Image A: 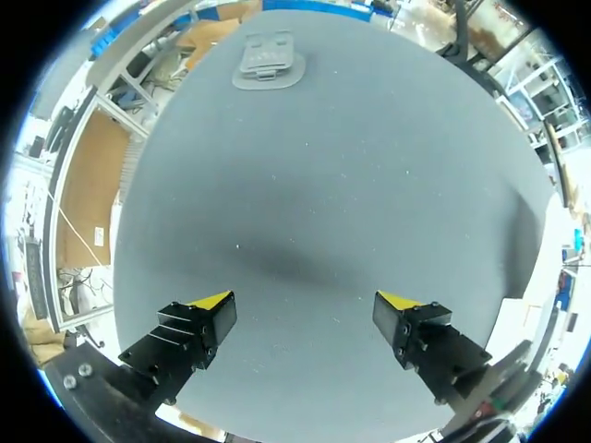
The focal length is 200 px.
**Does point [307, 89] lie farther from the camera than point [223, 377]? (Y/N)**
Y

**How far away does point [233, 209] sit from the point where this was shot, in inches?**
6.2

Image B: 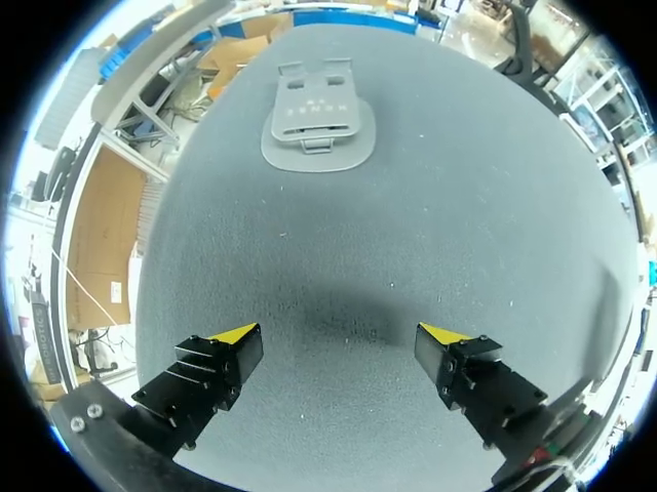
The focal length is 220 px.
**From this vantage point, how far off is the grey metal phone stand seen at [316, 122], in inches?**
4.8

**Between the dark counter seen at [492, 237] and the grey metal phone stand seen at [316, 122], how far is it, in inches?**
5.8

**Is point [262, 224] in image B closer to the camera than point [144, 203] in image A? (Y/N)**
Y

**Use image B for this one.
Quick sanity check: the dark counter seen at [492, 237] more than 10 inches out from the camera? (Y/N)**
N

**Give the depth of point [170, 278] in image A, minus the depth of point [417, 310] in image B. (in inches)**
1.0

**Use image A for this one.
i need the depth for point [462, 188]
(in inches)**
6.6

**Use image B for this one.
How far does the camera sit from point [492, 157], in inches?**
5.5

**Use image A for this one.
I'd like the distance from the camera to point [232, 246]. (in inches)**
6.1

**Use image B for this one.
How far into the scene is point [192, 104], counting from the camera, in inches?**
32.9

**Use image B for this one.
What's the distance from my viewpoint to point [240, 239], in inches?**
5.1

